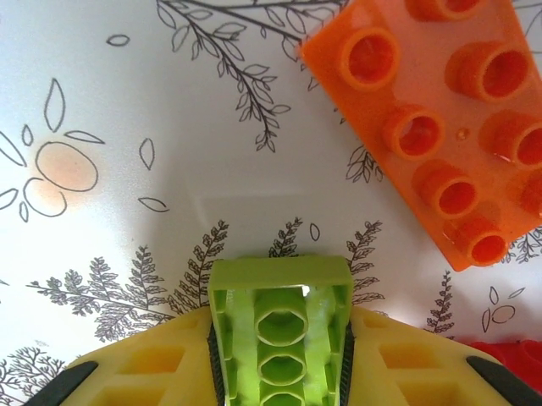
Q: Depth of the surface at column 433, row 214 from the viewer?
A: 71 millimeters
Q: which is deeper the surface at column 311, row 40 or the surface at column 336, row 172
A: The surface at column 336, row 172
Q: Please give distance of the surface at column 528, row 180 from the surface at column 311, row 40.
A: 54 millimeters
Q: How far is the surface at column 528, row 180 from where the picture was taken?
A: 68 millimeters
Q: If I'm looking through this camera, how far away is the surface at column 318, row 112?
A: 69 millimeters
